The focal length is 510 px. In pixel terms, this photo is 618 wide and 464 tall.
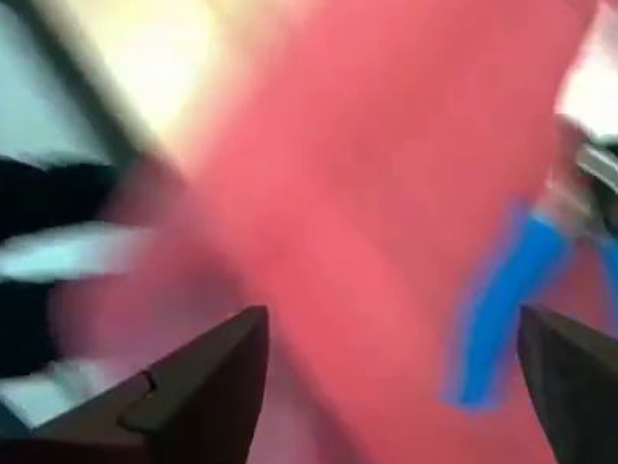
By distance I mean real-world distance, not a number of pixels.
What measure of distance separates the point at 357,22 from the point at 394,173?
0.186 ft

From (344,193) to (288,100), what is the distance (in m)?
0.044

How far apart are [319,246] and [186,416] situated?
0.149 m

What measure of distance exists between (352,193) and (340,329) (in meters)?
0.059

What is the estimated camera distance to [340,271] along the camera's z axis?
0.210 m

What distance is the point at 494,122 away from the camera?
167mm

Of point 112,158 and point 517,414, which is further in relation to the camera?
point 112,158

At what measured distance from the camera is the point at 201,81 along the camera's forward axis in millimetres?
229

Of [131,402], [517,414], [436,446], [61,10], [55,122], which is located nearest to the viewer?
[131,402]

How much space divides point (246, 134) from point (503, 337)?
0.434ft

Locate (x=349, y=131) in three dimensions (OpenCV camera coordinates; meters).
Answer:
(0.016, -0.039, 0.195)

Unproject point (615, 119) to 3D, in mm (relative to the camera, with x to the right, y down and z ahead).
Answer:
(82, -30, 129)

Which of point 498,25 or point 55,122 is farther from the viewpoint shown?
point 55,122

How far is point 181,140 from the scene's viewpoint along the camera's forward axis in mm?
242

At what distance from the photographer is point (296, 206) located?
0.215 meters

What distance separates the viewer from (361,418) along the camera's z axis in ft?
0.720

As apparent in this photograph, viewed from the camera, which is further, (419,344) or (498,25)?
(419,344)

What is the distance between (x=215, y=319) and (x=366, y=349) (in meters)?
0.077

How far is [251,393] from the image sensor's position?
0.304ft

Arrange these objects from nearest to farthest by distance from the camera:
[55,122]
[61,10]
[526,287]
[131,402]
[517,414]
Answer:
[131,402] < [526,287] < [517,414] < [61,10] < [55,122]

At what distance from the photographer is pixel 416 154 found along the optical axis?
183 millimetres

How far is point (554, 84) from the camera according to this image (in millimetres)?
155

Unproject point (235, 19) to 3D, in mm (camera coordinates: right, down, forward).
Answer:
(-30, -88, 213)
